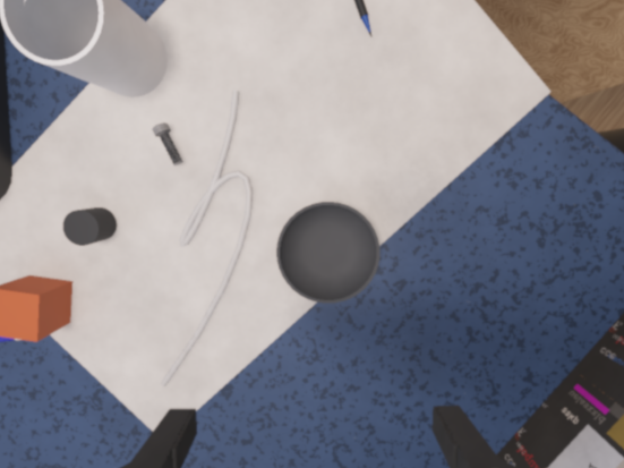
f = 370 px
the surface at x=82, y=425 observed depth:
403 mm
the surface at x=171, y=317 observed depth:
380 mm
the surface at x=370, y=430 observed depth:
392 mm
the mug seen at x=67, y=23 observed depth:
298 mm
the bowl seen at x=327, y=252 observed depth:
360 mm
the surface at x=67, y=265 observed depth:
375 mm
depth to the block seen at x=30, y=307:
335 mm
